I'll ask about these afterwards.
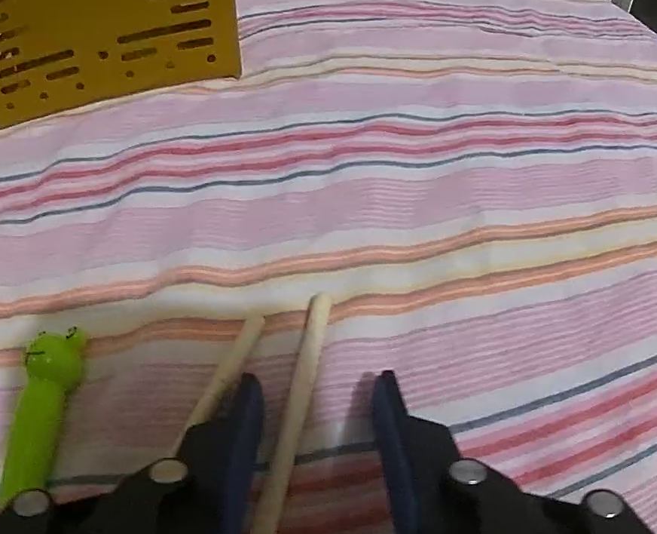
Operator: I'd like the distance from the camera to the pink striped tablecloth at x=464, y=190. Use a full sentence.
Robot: The pink striped tablecloth at x=464, y=190 has a depth from the camera of 7.0 in.
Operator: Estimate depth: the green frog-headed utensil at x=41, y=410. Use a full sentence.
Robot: The estimated depth of the green frog-headed utensil at x=41, y=410 from the camera is 4.3 in.
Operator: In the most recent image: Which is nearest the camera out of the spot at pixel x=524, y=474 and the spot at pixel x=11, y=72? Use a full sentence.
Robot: From the camera's viewpoint, the closer of the spot at pixel x=524, y=474 and the spot at pixel x=11, y=72 is the spot at pixel x=524, y=474.
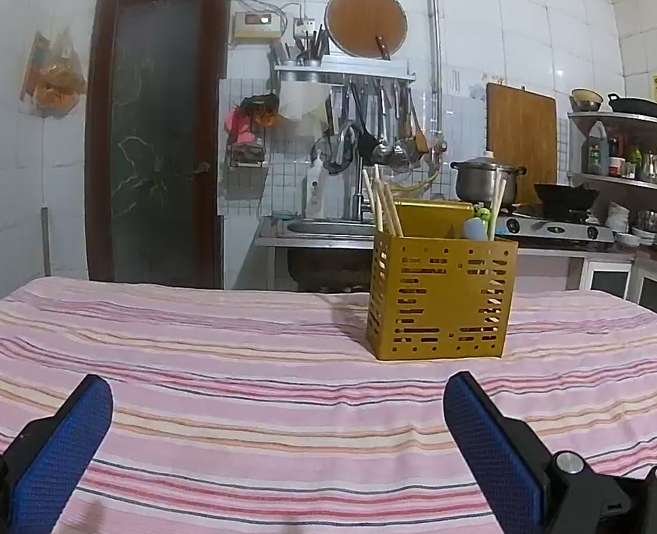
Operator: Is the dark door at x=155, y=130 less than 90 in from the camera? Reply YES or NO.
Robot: YES.
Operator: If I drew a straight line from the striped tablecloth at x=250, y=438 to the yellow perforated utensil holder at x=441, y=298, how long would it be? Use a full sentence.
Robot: The distance of the striped tablecloth at x=250, y=438 from the yellow perforated utensil holder at x=441, y=298 is about 9.4 in.
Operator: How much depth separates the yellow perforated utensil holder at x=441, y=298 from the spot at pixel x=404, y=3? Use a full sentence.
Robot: Depth-wise, the spot at pixel x=404, y=3 exceeds the yellow perforated utensil holder at x=441, y=298 by 45.4 in.
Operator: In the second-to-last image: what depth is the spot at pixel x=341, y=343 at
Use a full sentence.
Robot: From the look of it, the spot at pixel x=341, y=343 is 5.4 in from the camera.
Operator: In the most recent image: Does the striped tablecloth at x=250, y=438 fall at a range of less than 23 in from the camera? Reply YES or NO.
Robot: YES.
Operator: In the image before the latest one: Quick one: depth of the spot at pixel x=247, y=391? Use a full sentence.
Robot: In camera coordinates, the spot at pixel x=247, y=391 has a depth of 4.3 in.
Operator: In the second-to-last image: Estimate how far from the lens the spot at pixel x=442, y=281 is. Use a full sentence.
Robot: Along the camera's viewing axis, the spot at pixel x=442, y=281 is 6.0 in out.
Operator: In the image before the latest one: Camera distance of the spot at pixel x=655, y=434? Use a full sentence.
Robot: The z-distance from the camera to the spot at pixel x=655, y=434 is 4.5 in.
